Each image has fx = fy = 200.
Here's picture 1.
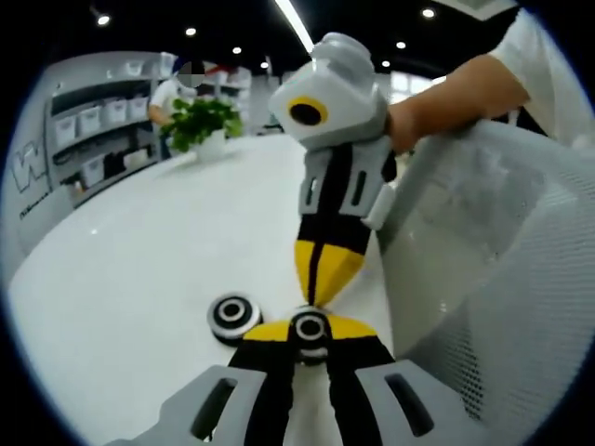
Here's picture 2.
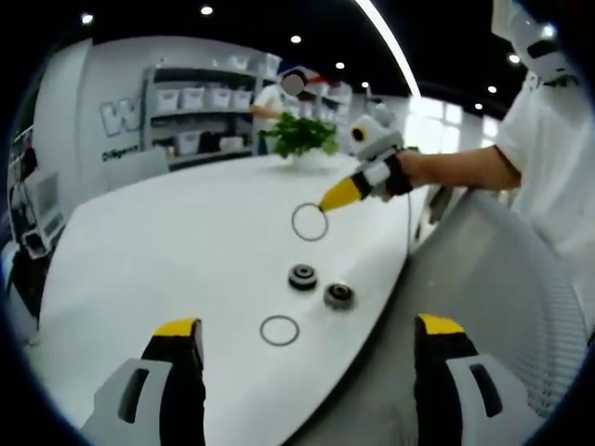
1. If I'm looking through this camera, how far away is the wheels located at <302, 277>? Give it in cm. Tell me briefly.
About 27.3cm from the camera.
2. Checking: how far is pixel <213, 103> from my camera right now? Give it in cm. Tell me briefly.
173.0cm, roughly.
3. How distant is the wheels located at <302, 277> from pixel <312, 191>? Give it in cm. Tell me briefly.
Close to 46.9cm.
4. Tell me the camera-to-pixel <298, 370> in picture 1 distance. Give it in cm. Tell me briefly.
About 11.0cm from the camera.
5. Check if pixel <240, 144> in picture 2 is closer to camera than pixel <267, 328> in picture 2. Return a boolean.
False
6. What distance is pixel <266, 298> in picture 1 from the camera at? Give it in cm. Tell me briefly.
16.7cm or so.
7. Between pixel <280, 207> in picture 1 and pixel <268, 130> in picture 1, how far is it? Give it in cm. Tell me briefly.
Close to 185.7cm.
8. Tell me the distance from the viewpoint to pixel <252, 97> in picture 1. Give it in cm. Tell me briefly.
406.1cm.
